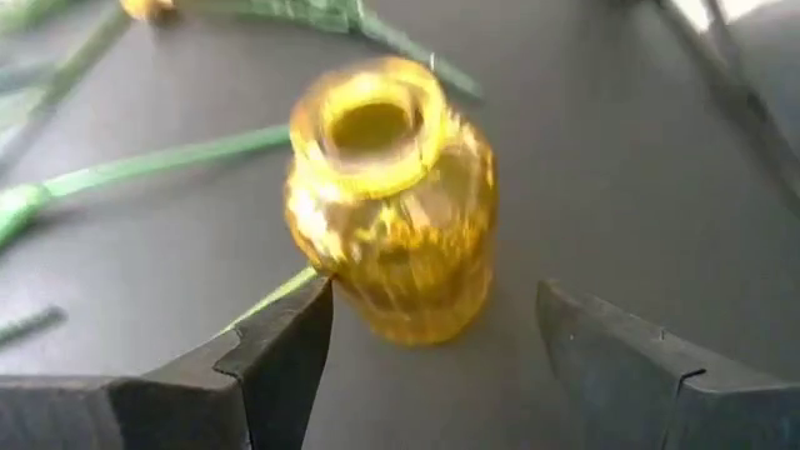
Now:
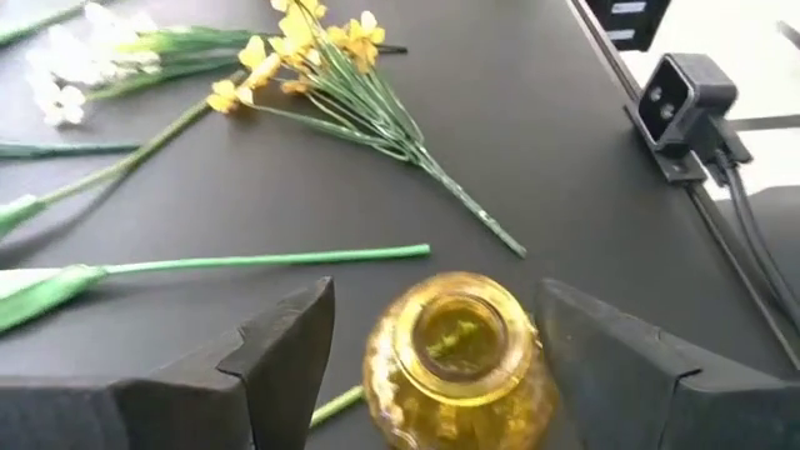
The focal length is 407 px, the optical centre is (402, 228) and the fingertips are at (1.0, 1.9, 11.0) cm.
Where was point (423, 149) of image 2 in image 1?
[362, 13]
